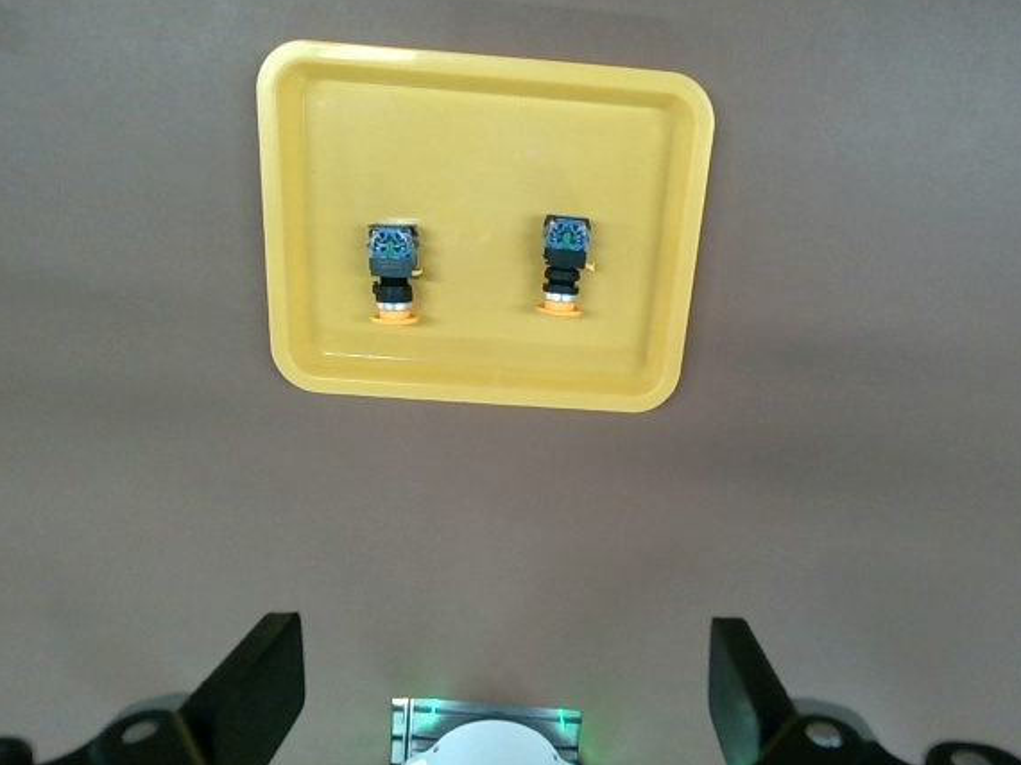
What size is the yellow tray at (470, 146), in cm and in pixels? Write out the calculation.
True span ~ 33.4 cm
Edge pixels: (264, 212), (696, 247)
Apparent span = sqrt((696 - 264)**2 + (247 - 212)**2) = 433 px
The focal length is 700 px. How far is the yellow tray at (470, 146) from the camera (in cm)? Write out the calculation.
Depth = focal length * true span / apparent span = 700 * 33.4 / 433 = 54.0 cm
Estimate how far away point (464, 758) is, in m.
0.672
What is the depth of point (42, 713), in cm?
70.5
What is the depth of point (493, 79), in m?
0.510
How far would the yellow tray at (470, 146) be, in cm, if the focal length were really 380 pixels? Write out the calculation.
Depth = focal length * true span / apparent span = 380 * 33.4 / 433 = 29.3 cm
